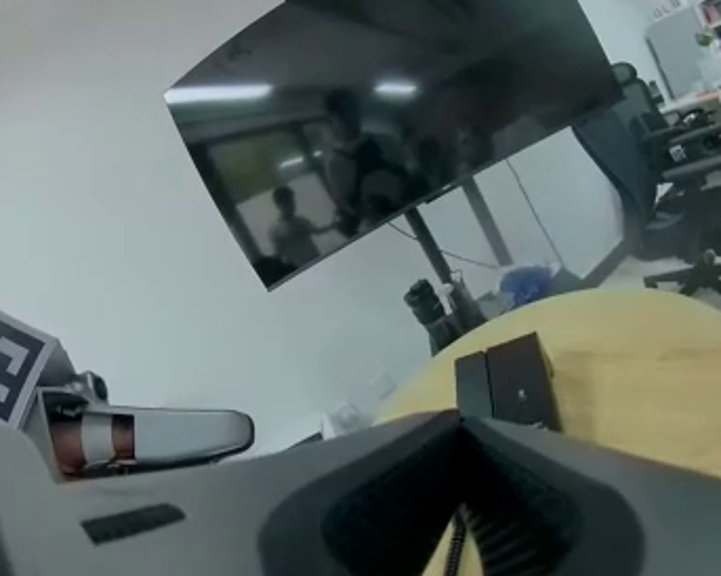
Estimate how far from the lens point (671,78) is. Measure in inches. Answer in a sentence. Looking through the camera, point (671,78) is about 53.4in away.
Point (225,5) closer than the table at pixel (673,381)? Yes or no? no
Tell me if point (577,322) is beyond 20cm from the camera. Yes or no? yes
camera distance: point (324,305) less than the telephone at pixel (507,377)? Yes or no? no
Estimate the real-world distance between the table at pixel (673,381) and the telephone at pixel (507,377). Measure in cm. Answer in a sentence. The distance of the table at pixel (673,381) from the telephone at pixel (507,377) is about 19.1cm.
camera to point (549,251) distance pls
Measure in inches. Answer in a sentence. Point (549,251) has a depth from the camera of 55.7in.
